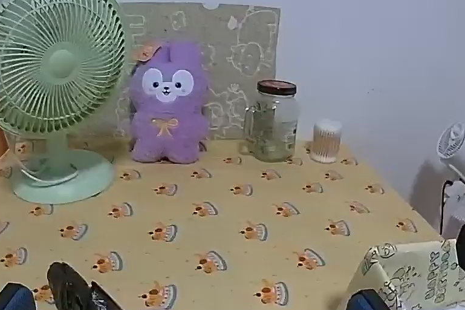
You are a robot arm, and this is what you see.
object length the purple plush rabbit at x=170, y=85 - 22.9 cm
closest to lens, the black plastic bag at x=82, y=304 or the green desk fan at x=49, y=52 - The black plastic bag
the purple plush rabbit at x=170, y=85 z-depth - 68.3 cm
